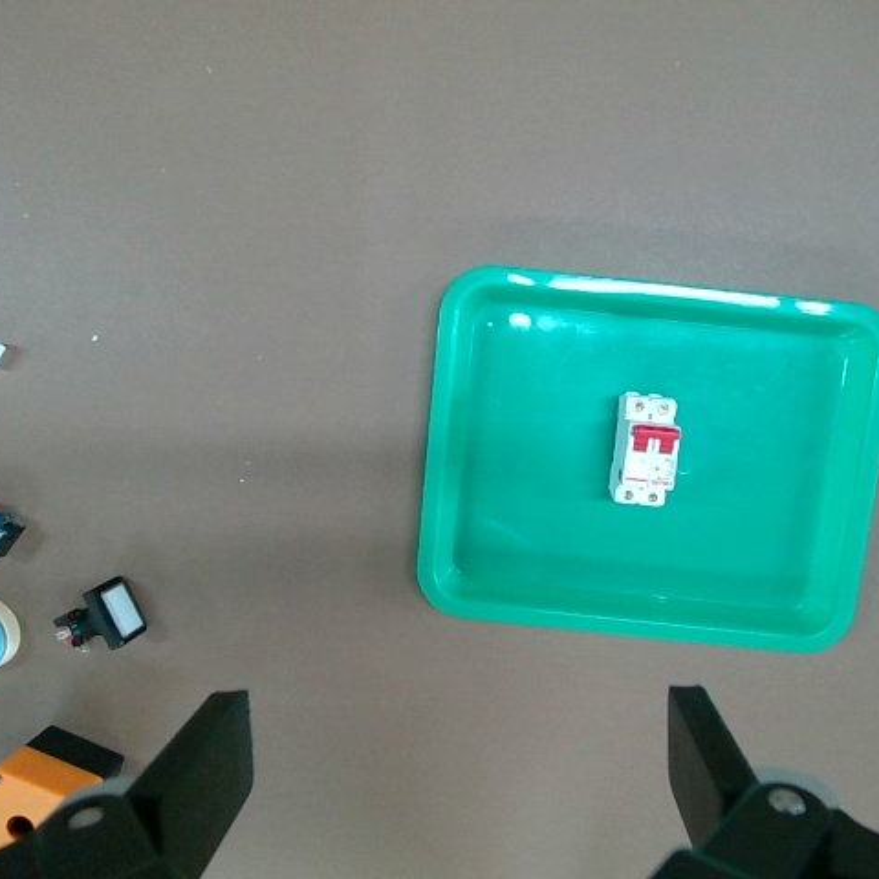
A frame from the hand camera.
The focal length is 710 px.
width across the green tray at [748, 559]:
33.1 cm
camera range to the green tray at [748, 559]:
55.4 cm
